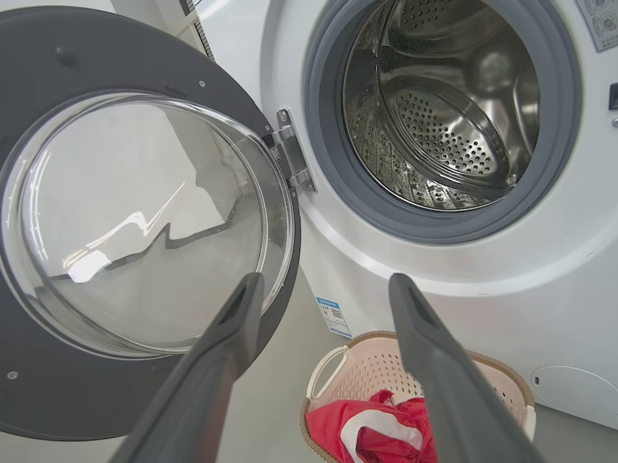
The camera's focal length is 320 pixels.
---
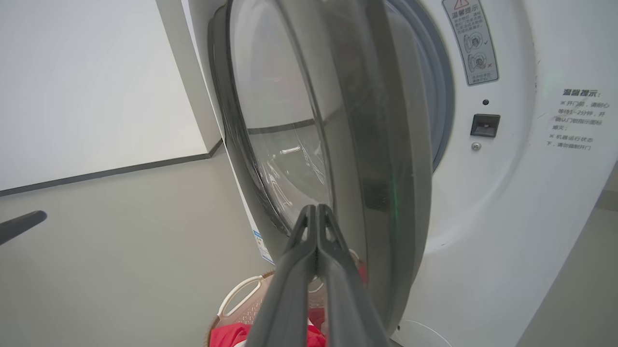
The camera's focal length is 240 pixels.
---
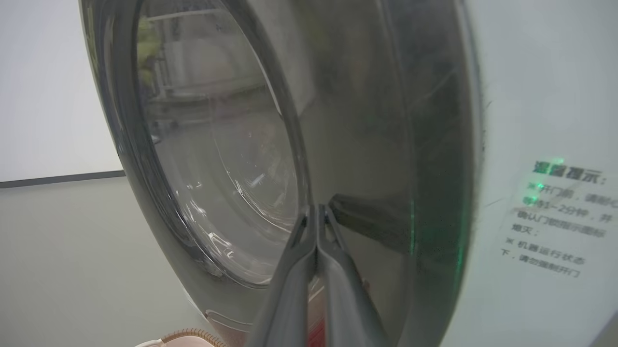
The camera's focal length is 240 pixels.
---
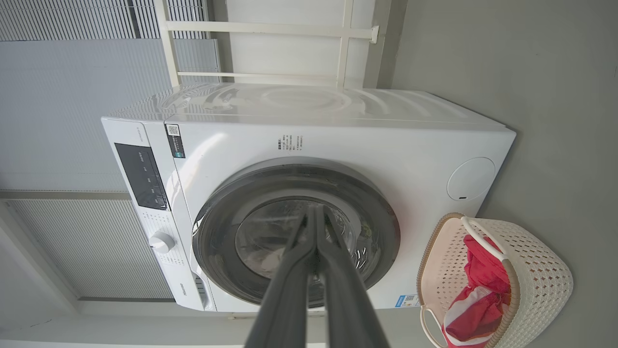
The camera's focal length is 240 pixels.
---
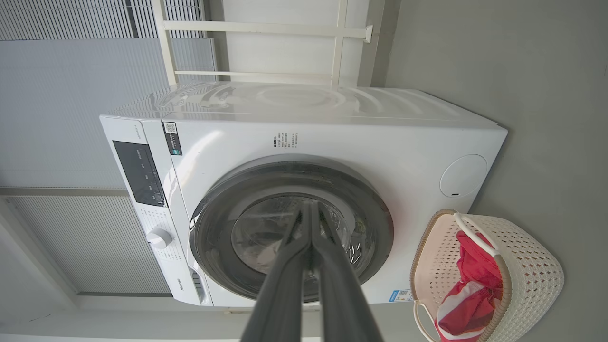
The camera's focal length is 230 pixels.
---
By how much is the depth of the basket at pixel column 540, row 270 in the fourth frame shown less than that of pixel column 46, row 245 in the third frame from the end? 438 millimeters.
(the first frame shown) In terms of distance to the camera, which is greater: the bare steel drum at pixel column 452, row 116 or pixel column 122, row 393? The bare steel drum at pixel column 452, row 116.
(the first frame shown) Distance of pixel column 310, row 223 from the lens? 522 millimeters.
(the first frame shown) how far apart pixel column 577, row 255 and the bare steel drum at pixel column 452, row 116 347 millimeters.
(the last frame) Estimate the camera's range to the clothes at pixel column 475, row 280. 412 millimeters.
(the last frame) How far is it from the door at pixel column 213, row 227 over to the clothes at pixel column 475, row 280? 517 millimeters.
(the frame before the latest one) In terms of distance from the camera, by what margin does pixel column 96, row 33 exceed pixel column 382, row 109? 398 millimeters.
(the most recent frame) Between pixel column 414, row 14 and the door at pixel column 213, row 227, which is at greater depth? Pixel column 414, row 14.
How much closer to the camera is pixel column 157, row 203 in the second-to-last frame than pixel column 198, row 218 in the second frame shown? 420 millimeters.
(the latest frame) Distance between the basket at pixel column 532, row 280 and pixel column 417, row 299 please 279 millimeters.
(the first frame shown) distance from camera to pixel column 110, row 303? 307 millimeters.
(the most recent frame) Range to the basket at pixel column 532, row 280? 317 millimeters.
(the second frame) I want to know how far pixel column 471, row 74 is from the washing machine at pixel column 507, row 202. 120 millimeters.
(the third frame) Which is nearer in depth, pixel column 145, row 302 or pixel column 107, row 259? Pixel column 145, row 302.
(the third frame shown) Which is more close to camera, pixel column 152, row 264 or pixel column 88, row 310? Pixel column 88, row 310.
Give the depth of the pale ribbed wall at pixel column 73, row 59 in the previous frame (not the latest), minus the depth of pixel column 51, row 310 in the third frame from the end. 406 millimeters.
